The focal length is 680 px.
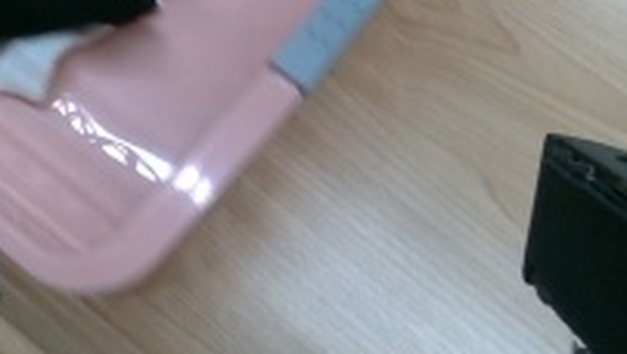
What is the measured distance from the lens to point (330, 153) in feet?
0.768

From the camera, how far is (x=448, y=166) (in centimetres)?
23.8

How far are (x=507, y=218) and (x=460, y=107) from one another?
41 mm

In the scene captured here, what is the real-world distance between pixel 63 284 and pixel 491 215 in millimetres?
149

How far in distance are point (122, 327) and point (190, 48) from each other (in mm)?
100

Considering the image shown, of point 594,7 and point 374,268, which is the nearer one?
point 374,268

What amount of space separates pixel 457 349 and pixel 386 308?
0.94 inches

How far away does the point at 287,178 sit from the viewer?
230mm

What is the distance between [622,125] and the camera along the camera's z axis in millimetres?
249

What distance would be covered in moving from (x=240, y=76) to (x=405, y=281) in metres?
0.088

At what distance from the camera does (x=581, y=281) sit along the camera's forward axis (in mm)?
93

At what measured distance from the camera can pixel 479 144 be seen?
0.241 meters

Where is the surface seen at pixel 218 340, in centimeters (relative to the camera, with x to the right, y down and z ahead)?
(-3.0, 5.0, 21.1)

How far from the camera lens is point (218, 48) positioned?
24.0 centimetres

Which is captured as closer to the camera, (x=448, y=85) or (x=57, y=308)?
(x=57, y=308)

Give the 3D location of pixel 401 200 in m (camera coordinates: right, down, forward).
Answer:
(0.028, 0.007, 0.232)

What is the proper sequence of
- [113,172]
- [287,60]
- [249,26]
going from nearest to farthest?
[287,60], [113,172], [249,26]

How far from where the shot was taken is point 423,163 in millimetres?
237

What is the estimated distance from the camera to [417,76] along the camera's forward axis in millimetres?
247

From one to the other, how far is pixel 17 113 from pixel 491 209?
0.540 feet

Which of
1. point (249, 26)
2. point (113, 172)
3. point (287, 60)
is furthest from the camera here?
point (249, 26)

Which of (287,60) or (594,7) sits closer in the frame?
(287,60)

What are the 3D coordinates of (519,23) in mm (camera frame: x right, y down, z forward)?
(74, -57, 258)
